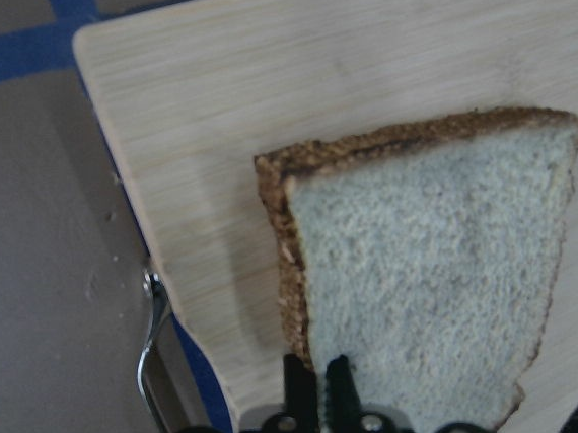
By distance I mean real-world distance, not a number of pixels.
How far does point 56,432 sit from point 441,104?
6.12 inches

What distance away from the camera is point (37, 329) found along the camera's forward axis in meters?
0.128

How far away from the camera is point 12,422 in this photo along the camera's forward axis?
134mm

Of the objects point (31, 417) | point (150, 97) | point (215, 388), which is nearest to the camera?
point (150, 97)

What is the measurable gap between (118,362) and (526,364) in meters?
0.168

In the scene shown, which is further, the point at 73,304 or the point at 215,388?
the point at 215,388

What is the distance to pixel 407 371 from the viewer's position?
0.547 ft

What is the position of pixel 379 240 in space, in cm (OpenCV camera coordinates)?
(2.7, 0.7, 14.3)

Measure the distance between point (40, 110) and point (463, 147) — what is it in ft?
0.388

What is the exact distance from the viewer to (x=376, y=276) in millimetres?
147

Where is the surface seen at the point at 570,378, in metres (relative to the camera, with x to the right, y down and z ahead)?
(0.139, 0.080, 0.234)

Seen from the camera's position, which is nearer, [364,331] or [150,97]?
[150,97]

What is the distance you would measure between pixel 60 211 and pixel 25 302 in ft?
0.089

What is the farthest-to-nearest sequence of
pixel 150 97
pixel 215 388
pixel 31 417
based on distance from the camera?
pixel 215 388
pixel 31 417
pixel 150 97

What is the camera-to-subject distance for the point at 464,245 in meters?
0.159

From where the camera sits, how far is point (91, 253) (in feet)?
0.417

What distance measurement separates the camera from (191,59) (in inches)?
4.57

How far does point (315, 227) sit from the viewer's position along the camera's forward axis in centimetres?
13.2

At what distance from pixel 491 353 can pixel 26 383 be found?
16.4 centimetres

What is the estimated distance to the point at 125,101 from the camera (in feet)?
0.371

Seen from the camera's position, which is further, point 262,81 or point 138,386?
point 138,386

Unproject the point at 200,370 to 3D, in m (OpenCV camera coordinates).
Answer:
(-0.029, 0.050, 0.152)

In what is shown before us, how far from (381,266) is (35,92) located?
0.105m
